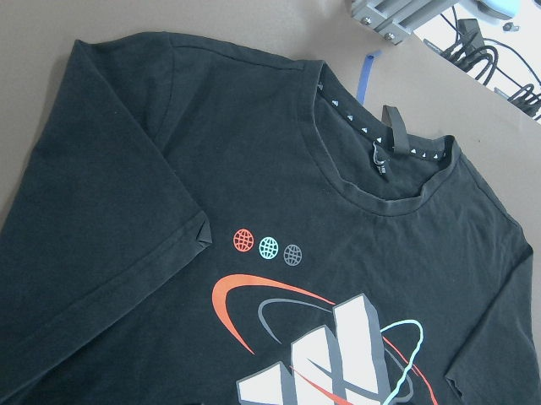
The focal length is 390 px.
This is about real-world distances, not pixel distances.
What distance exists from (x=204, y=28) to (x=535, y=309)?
0.492 metres

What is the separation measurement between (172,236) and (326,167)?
0.488ft

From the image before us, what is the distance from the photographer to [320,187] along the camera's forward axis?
0.347 meters

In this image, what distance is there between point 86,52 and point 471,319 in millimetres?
434

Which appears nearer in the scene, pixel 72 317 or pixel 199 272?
pixel 72 317

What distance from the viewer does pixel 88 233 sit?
256 millimetres

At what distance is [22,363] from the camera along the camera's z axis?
226 mm

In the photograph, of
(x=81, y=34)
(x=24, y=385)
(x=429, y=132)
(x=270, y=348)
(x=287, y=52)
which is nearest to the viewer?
(x=24, y=385)

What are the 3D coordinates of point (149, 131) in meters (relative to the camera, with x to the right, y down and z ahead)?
(-0.088, -0.053, 0.283)

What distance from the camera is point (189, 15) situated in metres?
0.315

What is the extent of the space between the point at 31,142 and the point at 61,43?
72 mm

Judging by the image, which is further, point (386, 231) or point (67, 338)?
point (386, 231)

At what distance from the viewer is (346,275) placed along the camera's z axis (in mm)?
350

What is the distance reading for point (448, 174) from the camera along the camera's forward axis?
42.3 cm

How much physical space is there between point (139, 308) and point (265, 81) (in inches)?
8.17

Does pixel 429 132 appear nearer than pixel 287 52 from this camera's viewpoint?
No

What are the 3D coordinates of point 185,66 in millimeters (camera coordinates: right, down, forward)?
(-65, -106, 301)

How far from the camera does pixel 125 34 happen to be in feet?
0.947

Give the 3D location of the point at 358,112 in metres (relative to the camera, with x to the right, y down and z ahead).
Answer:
(0.085, -0.090, 0.381)

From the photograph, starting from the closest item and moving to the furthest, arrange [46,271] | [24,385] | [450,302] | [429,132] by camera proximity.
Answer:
[24,385], [46,271], [450,302], [429,132]

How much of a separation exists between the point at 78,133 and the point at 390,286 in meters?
0.293

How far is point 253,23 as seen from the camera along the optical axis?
0.341 m

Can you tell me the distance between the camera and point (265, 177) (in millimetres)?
324
